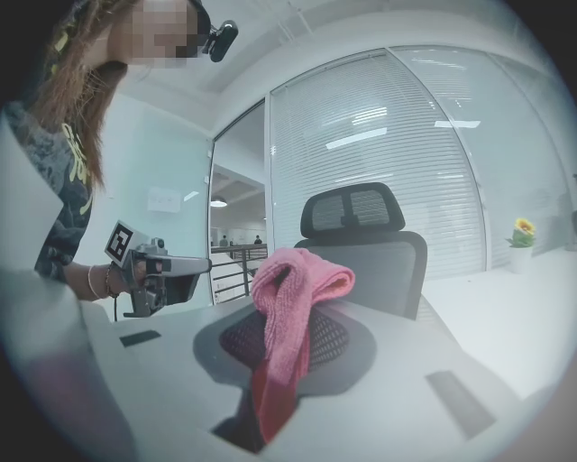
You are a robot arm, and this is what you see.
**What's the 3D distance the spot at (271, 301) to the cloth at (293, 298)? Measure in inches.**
Approx. 0.6 inches.

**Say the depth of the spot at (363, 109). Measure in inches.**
Approx. 22.1 inches.

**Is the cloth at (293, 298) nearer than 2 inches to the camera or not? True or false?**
False.

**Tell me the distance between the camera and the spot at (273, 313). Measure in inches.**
Approx. 3.0 inches.

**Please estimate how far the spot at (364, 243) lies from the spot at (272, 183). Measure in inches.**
Approx. 25.3 inches.

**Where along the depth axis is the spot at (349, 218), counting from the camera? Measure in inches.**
Approx. 18.0 inches.

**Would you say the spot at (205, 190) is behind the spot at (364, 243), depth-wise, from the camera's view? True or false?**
True.

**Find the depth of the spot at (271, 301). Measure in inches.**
Approx. 3.0 inches.

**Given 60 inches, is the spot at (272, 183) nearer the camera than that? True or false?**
True.

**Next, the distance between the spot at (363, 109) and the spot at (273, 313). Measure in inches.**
Approx. 38.0 inches.

